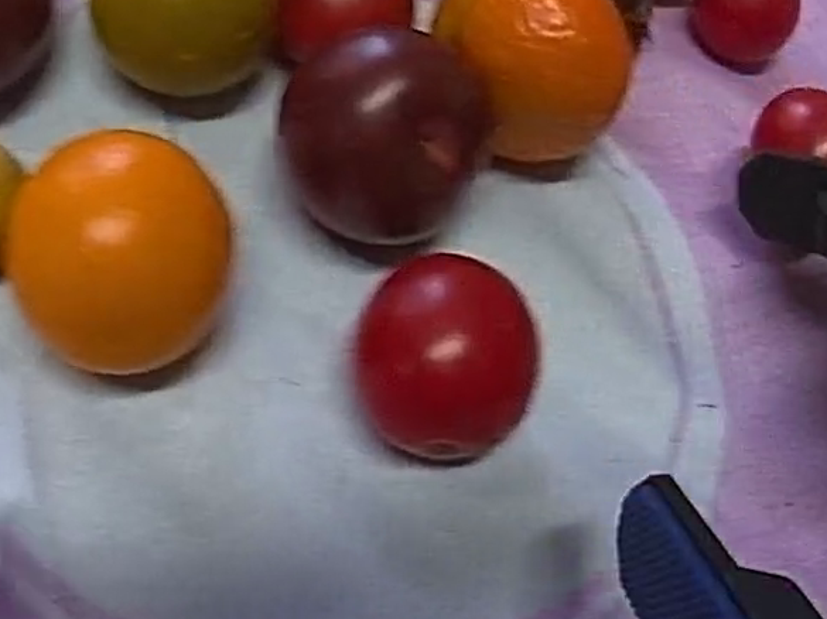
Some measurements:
Question: If this photo were flipped left-to-right, would the orange at [118, 253] appear to the left or right of the tomato at [810, 127]?
Answer: right

Question: In a mirrored, selfie-style preview of this shot, which way from the orange at [118, 253] is the tomato at [810, 127]: right or left?
Answer: left

Question: If the photo is revealed on screen with a downward wipe, which of the orange at [118, 253] or the tomato at [810, 127] shows up first?
Answer: the tomato

